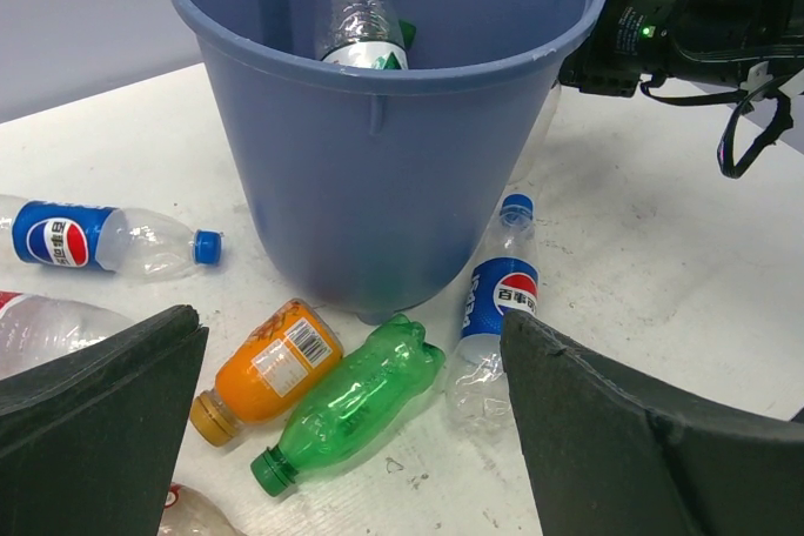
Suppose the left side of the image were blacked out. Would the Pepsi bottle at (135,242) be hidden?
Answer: yes
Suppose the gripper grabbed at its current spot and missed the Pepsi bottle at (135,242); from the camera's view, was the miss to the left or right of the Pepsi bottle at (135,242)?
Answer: right
